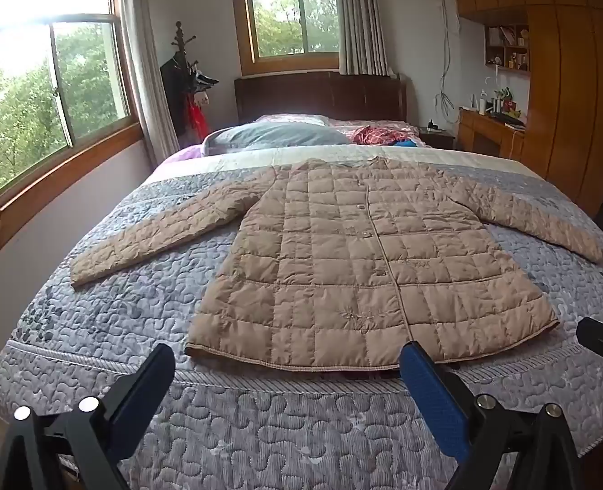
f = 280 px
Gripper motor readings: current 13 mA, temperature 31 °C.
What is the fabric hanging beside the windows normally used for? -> Blocking light and giving privacy
The tan quilted coat at <361, 264> is how far from the camera? No need to be exact. -> about 0.39 meters
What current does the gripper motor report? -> The gripper motor reports a current of 13 mA.
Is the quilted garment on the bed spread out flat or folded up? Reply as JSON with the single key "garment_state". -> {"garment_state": "spread out flat"}
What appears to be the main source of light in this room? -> Daylight coming in through the windows lights the room.
